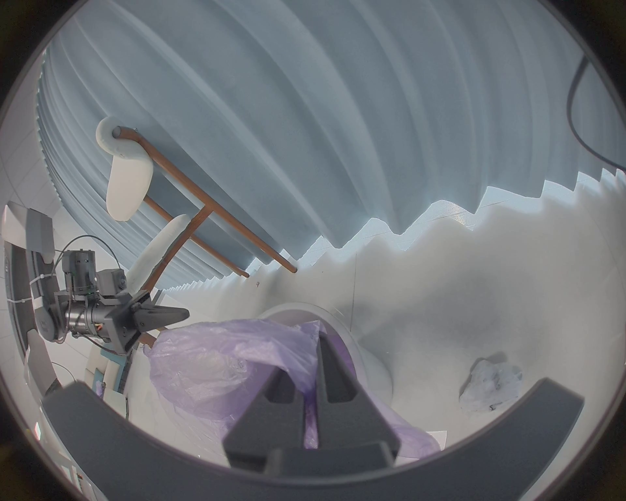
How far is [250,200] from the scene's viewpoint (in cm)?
50.7

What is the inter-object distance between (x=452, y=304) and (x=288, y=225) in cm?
53.7

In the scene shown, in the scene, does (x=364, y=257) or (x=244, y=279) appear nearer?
(x=364, y=257)

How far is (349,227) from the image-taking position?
53.7 centimetres

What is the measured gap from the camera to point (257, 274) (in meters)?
0.84

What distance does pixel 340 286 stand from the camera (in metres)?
0.52

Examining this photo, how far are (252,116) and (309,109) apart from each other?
5.28 inches

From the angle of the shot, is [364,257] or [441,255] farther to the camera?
[364,257]

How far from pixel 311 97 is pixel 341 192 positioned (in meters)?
0.26

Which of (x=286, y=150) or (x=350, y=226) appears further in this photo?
(x=350, y=226)

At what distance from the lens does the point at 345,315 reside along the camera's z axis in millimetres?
442

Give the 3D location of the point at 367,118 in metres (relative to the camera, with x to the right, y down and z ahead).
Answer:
(0.100, -0.239, 0.249)

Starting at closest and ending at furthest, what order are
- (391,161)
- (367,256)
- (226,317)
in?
1. (391,161)
2. (367,256)
3. (226,317)

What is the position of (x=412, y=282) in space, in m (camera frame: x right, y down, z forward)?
(0.254, 0.080, 0.390)

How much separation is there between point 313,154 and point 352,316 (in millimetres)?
429

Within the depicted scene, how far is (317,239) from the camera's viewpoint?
2.423 feet

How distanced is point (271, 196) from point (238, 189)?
0.347 feet

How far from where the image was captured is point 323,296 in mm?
526

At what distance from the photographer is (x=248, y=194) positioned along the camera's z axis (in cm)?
49.6

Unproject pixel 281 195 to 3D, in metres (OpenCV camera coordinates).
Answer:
(-0.101, -0.182, 0.538)

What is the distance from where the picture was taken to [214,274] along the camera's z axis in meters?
0.97

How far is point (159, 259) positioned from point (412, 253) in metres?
0.68

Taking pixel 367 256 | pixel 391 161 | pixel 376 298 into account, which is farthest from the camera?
pixel 367 256
